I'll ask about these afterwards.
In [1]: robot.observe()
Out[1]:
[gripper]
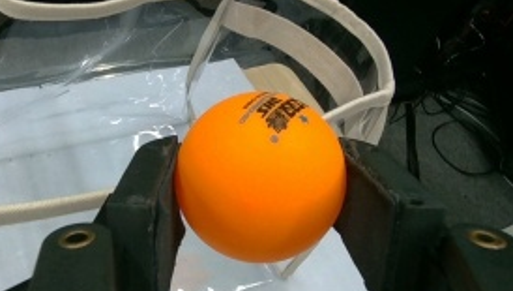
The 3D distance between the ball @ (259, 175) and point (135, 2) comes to 7.9 inches.
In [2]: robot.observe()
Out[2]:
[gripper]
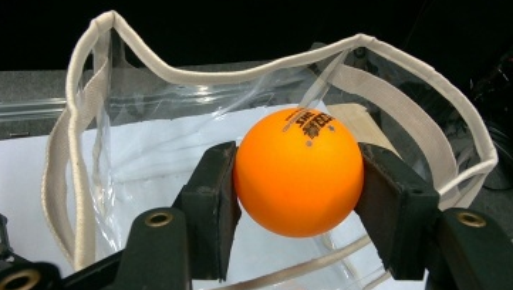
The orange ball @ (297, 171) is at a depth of 2.7 inches.
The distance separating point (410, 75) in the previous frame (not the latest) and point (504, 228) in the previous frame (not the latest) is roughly 25.0 inches.
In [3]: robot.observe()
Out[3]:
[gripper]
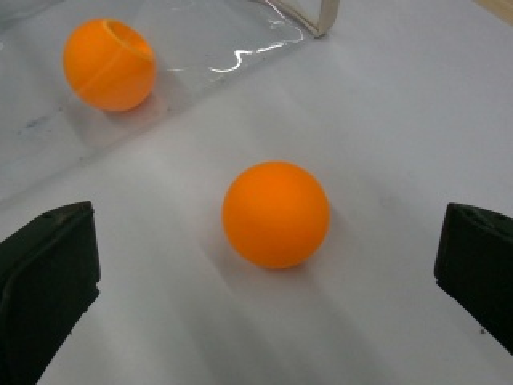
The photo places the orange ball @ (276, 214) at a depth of 4.7 inches.
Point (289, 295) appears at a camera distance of 5.5 inches.
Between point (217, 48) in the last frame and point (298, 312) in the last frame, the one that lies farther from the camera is point (217, 48) in the last frame.
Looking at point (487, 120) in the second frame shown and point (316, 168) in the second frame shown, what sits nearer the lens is point (316, 168) in the second frame shown.
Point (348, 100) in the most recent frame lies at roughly 7.2 inches from the camera.
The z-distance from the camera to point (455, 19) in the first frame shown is 65.4 inches.
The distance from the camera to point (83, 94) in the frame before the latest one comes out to 7.8 inches.
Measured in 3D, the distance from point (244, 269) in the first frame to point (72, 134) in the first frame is 8.5 inches.
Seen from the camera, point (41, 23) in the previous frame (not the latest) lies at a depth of 36.7 inches.
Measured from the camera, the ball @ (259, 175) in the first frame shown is 2.7 inches away.
